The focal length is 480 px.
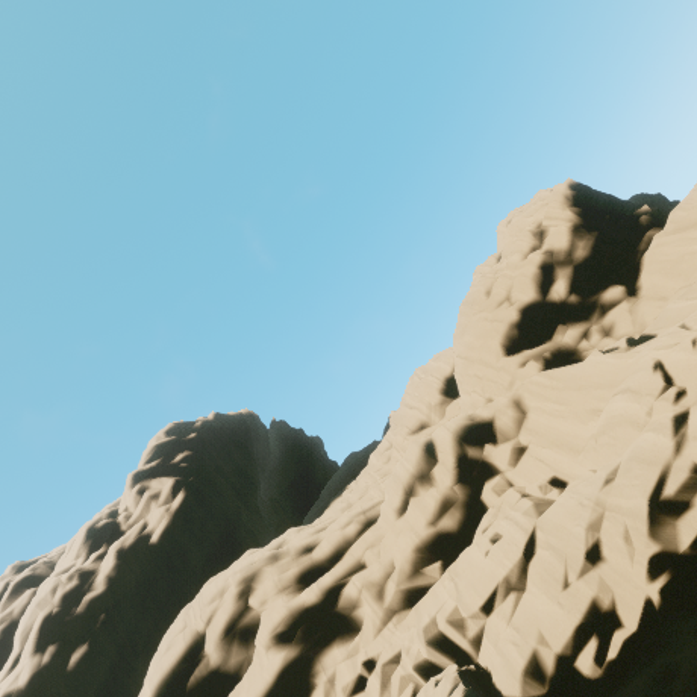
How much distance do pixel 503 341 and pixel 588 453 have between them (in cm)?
918

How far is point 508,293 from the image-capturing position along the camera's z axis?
28477 millimetres

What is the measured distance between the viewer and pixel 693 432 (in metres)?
12.9

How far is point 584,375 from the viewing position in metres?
19.7

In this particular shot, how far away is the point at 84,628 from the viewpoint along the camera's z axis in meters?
40.8

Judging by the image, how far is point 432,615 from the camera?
58.9ft

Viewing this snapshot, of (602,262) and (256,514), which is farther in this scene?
(256,514)

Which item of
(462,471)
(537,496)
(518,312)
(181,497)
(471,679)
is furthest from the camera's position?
(181,497)

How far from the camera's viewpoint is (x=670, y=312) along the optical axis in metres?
19.0

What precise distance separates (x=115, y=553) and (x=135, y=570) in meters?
2.62

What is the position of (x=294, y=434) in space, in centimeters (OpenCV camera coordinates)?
(-803, 1225, 7012)

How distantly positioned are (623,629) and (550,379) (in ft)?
33.0

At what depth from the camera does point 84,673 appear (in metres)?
38.4

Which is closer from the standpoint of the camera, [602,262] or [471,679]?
[471,679]

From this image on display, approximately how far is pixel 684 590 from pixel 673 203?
34.0 m

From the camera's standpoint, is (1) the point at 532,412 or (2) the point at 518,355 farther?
(2) the point at 518,355

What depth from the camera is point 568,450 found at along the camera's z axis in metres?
19.2

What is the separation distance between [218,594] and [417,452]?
47.0 ft

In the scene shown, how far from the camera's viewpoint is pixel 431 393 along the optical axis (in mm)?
37594

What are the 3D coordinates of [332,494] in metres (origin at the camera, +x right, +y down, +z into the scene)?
(-1.73, 13.97, 47.22)

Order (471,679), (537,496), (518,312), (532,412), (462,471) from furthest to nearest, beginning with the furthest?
(518,312) > (462,471) > (532,412) > (537,496) > (471,679)

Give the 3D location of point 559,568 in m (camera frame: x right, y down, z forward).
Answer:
(5.99, 6.30, 14.65)

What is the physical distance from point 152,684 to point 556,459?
2388 cm
